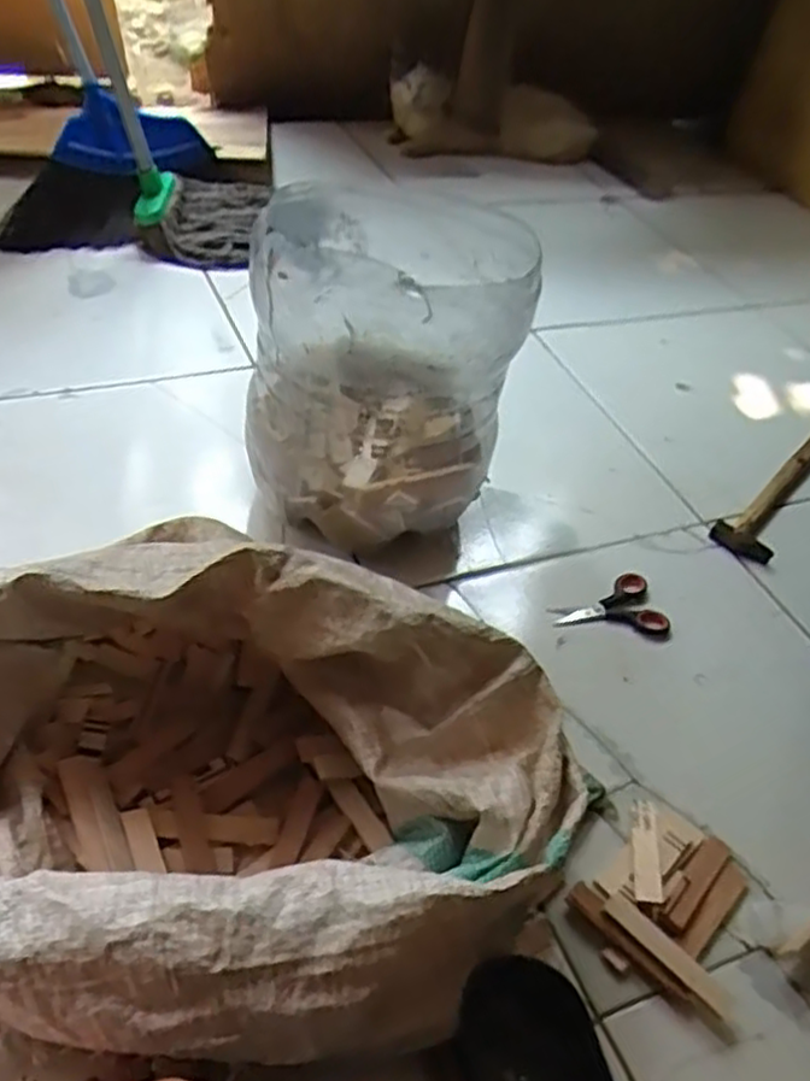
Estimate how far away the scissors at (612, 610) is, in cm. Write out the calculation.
Opposite edges: (556, 613), (671, 626)
Actual size parallel to the image plane ≈ 11.4 cm
Size in the image = √((671 - 556)² + (626 - 613)²) = 116 px
Focal length ≈ 830 px
Depth = focal length · actual size / size in the image = 830 · 11.4 / 116 = 81.6 cm
